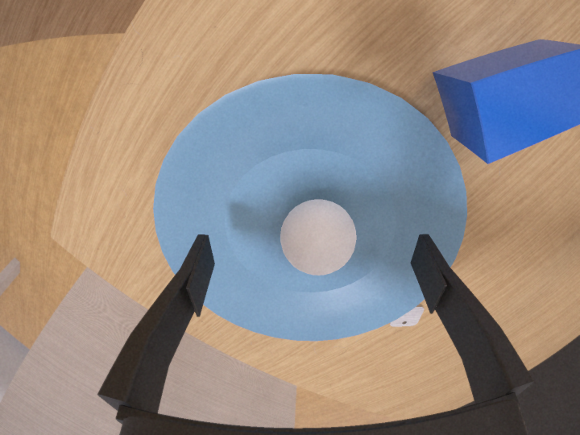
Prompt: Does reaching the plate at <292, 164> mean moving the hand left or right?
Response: To center on the plate at <292, 164>, the arm must translate left.

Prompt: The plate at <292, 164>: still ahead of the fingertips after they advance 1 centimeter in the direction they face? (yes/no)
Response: Yes

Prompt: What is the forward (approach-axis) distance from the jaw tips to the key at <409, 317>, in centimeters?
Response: For the fingertips to be even with the key at <409, 317>, the arm must advance 2.5 centimeters.

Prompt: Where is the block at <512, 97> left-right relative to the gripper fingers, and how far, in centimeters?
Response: Measured left/right from the fingertips, the block at <512, 97> sits 7.9 centimeters to the right.

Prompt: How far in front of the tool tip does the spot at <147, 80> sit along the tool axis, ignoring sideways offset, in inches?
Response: To be level with the spot at <147, 80>, the gripper must still advance 1.7 inches.

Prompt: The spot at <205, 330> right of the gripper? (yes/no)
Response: No

